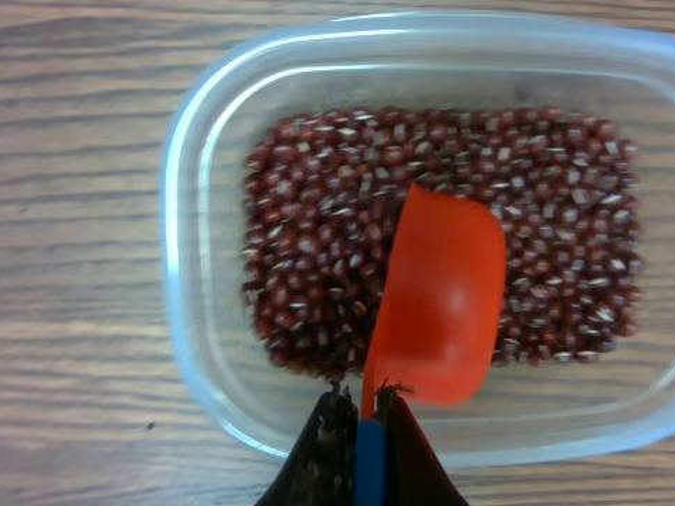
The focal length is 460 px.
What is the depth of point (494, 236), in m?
0.14
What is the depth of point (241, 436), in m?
0.20
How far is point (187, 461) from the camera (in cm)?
19.6
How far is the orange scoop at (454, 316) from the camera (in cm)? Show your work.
Real size ≈ 3.4 cm
Opposite edges: (383, 300), (497, 327)
Size in the image = √((497 − 383)² + (327 − 300)²) = 117 px
Depth = focal length × real size ÷ size in the image = 460 × 3.4 ÷ 117 = 13.4 cm
